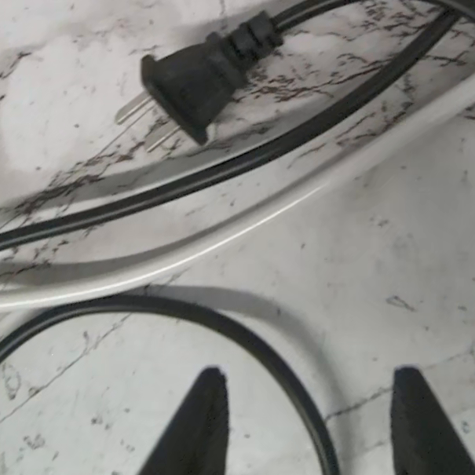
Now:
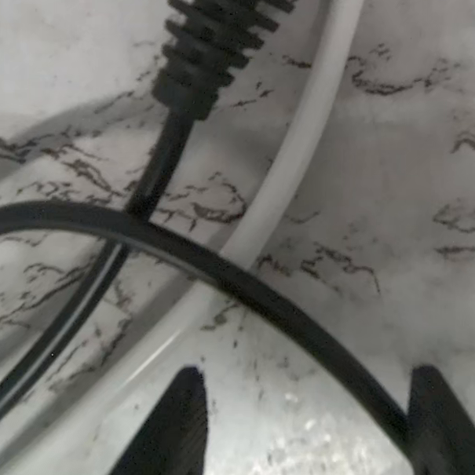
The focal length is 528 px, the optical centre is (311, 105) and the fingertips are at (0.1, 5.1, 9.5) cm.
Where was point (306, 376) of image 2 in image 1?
out of view
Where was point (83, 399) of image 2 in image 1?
[361, 151]
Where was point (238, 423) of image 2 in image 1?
out of view
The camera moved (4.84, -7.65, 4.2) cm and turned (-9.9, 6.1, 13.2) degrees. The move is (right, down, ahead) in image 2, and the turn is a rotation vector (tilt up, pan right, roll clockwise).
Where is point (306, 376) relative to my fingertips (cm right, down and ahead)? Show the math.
In image 1: out of view, so can't triangulate
Estimated depth ≈ 10.9 cm
Right of the camera ≈ -0.1 cm
Down from the camera ≈ 5.2 cm
From the fingertips = (right, down, depth) - fingertips = (-0.1, 5.2, 10.9) - (0.1, 5.1, 9.5) = (-0.2, 0.1, 1.4) cm
Would closing now pinch that exact spot? maybe
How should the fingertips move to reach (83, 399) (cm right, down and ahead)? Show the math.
In image 1: (361, 151)
Lens distortion: small
Corrected for the turn = (361, 151) rotated by (9.9, -6.1, -13.2) degrees = (304, 54)
Disparity in y = 54 - 399 = -345 px
Pixels from centre = 54 - 105 = -51 px
Depth = (focal length · move down - pixels from centre · move ahead) / disparity = (528 · (-7.65) - (-51) · 4.2) / (-345) = (-4039.2 - (-214.2)) / (-345) = -3825 / (-345) = 11.1 cm
Right of the camera ≈ -4.8 cm
Down from the camera ≈ 5.8 cm
From the fingertips = (right, down, depth) - fingertips = (-4.8, 5.8, 11.1) - (0.1, 5.1, 9.5) = (-4.9, 0.7, 1.6) cm
Would closing now pinch that exact spot? maybe
